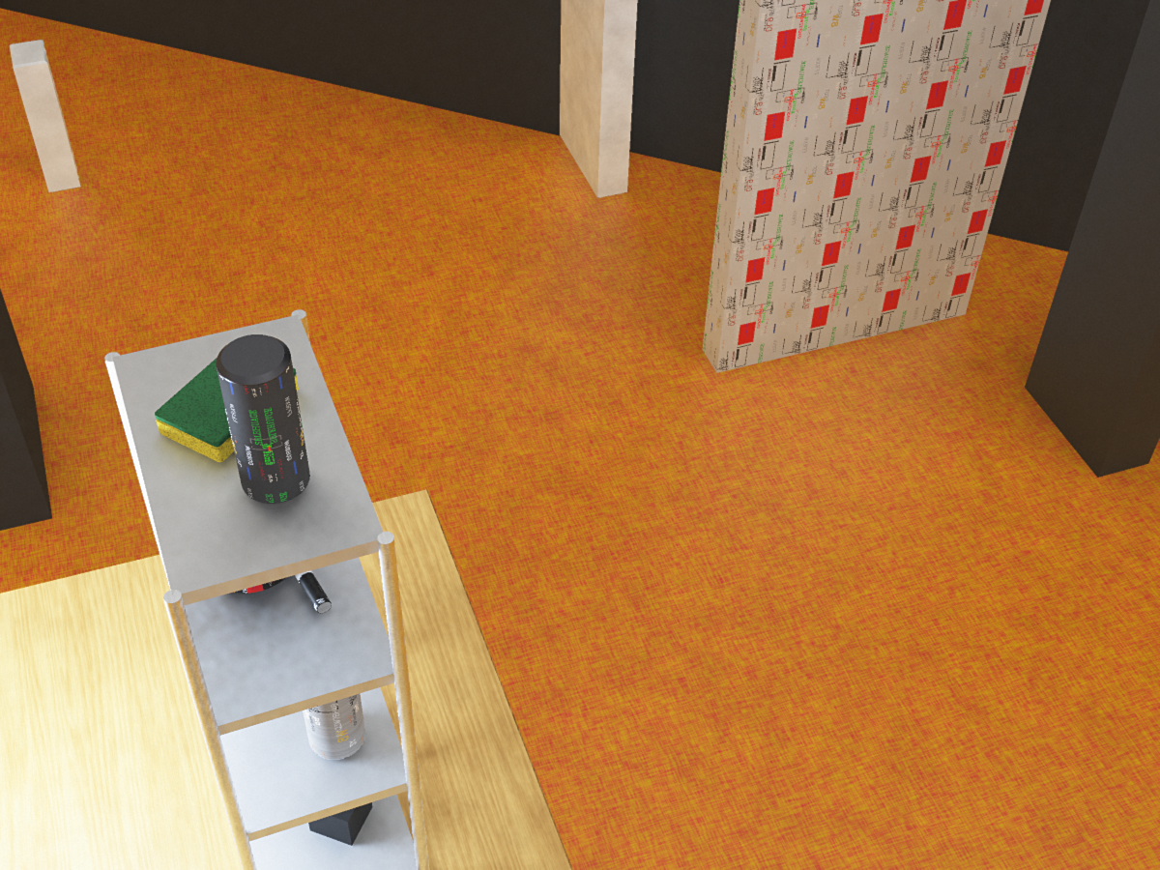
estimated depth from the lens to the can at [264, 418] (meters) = 1.07
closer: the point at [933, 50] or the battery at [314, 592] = battery at [314, 592]
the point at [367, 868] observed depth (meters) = 1.49
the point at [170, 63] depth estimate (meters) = 3.66
